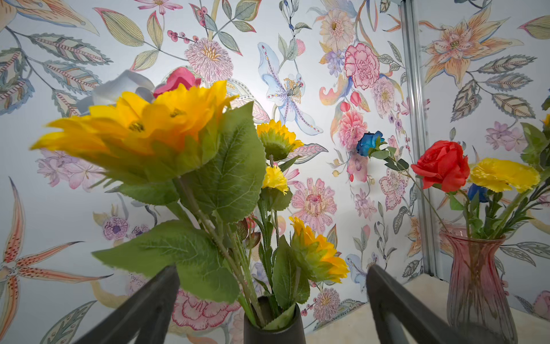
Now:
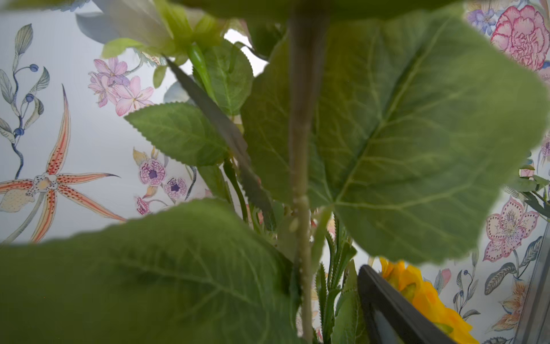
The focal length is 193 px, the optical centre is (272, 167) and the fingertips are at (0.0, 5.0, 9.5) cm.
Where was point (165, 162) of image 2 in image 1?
[126, 215]
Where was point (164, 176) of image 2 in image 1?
[127, 227]
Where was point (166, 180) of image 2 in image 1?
[130, 230]
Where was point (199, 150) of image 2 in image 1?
[164, 195]
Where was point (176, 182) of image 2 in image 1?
[139, 229]
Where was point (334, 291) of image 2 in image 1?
[269, 253]
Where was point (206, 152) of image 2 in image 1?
[169, 195]
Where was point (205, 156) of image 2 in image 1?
[169, 197]
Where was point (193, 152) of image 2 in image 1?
[161, 197]
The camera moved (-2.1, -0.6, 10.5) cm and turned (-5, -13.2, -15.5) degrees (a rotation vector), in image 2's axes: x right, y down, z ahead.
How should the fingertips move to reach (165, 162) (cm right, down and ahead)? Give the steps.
Match in image 1: (126, 215)
Lens distortion: small
With the camera's turn undone = (126, 215) rotated by (5, 13.2, 15.5) degrees = (183, 163)
Parallax in x = 183 - 165 = 18 px
Pixels from centre = 183 - 272 = -89 px
Depth = (focal length × move right - pixels from centre × move ahead) / parallax = (193 × (-2.1) - (-89) × 10.5) / 18 = (-405.3 - (-934.5)) / 18 = 529.2 / 18 = 29.4 cm
Right of the camera = (x - centre x) × depth / focal length = (165 - 272) × 29.4 / 193 = -16.3 cm
Down from the camera = (y - centre y) × depth / focal length = (162 - 167) × 29.4 / 193 = -0.8 cm
From the fingertips = (right, down, depth) - fingertips = (-16.3, -0.8, 29.4) - (0.0, 5.0, 9.5) = (-16.3, -5.8, 19.9) cm
Between the fingers? no
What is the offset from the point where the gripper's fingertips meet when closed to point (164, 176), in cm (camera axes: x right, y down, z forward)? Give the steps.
Match in image 1: (127, 227)
Lens distortion: small
With the camera's turn undone = (127, 227) rotated by (5, 13.2, 15.5) degrees = (182, 173)
Parallax in x = 182 - 164 = 18 px
Pixels from centre = 182 - 272 = -90 px
Depth = (focal length × move right - pixels from centre × move ahead) / parallax = (193 × (-2.1) - (-90) × 10.5) / 18 = (-405.3 - (-945)) / 18 = 539.7 / 18 = 30.0 cm
Right of the camera = (x - centre x) × depth / focal length = (164 - 272) × 30.0 / 193 = -16.8 cm
Down from the camera = (y - centre y) × depth / focal length = (176 - 167) × 30.0 / 193 = 1.4 cm
From the fingertips = (right, down, depth) - fingertips = (-16.8, 1.4, 30.0) - (0.0, 5.0, 9.5) = (-16.8, -3.6, 20.5) cm
Between the fingers? no
